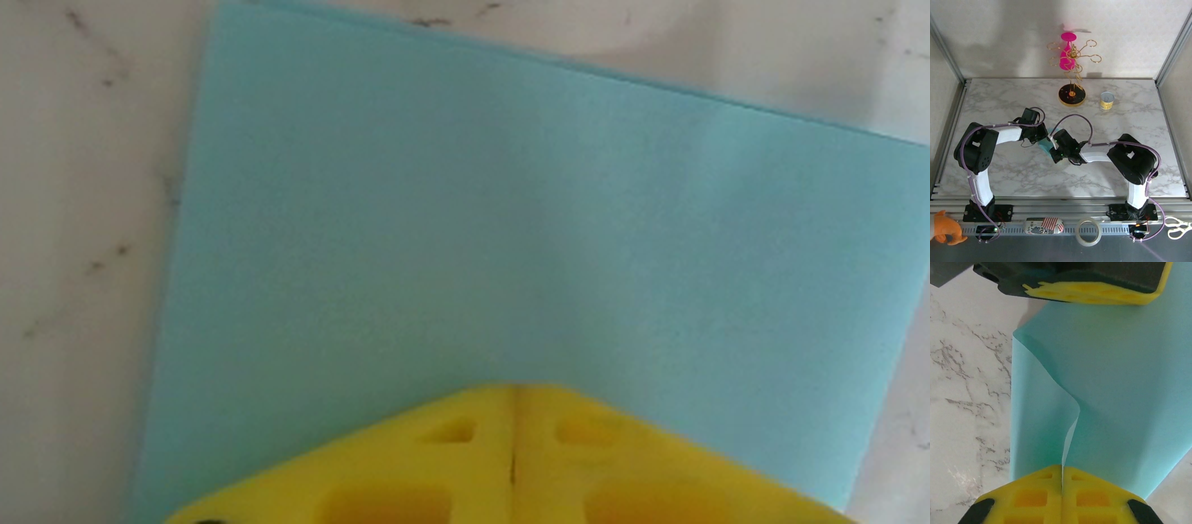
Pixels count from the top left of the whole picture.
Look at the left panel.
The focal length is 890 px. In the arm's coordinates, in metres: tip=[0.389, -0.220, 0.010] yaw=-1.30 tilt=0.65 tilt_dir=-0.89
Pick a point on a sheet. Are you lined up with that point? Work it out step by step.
Sheet: pixel (554, 233)
Going straight down, the gripper lands at: (514, 434)
Gap right in the image ≈ 0.002 m
Gap up in the image ≈ 0.023 m
Image right, in the arm's axes = (cos(yaw), sin(yaw)) = (cos(-1.30), sin(-1.30)) = (0.267, -0.964)
Image up, in the arm's axes = (-sin(yaw), cos(yaw)) = (0.964, 0.267)
Move = gap right × image right + gap up × image up = 0.002 × (0.267, -0.964) + 0.023 × (0.964, 0.267) = (0.023, 0.004) m
Goal = tip + move = (0.389, -0.220) + (0.023, 0.004) = (0.412, -0.216) m
Length of the move = √(0.023² + 0.004²) = 0.023 m
Lined up (within 0.02 m)? 0.023 ≥ 0.02, so no
